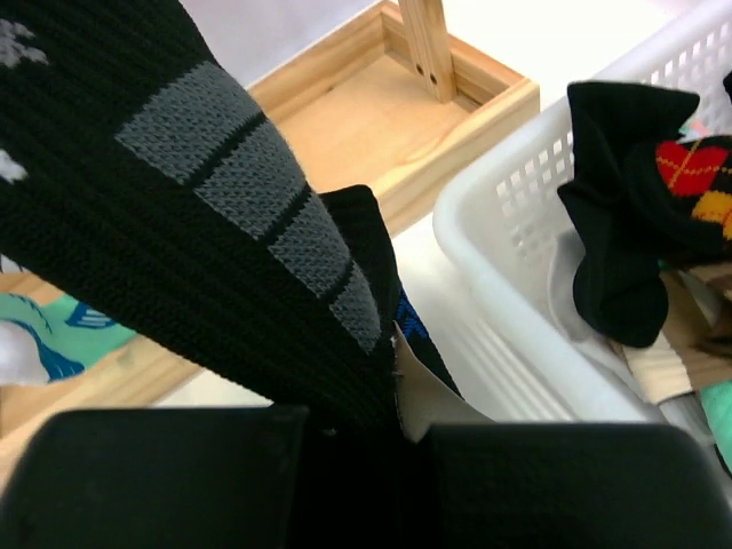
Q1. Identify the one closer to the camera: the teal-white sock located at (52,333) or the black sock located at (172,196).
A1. the black sock

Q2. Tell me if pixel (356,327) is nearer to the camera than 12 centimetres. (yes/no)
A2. yes

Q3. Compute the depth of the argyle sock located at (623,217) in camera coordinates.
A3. roughly 22.5 centimetres

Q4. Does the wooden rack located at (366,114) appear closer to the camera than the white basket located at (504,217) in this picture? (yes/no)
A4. no

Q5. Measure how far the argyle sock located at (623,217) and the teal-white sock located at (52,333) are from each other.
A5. roughly 36.0 centimetres

